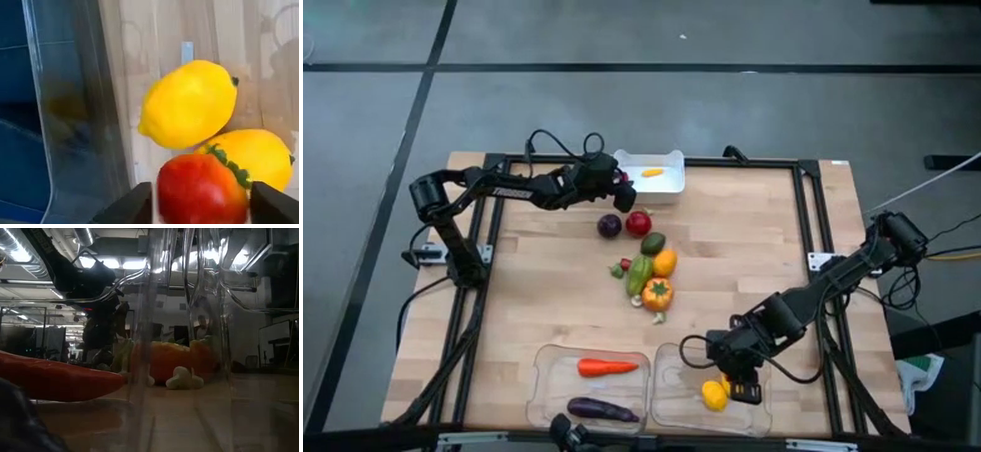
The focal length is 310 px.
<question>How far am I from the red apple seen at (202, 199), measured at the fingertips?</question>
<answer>About 1.8 cm.</answer>
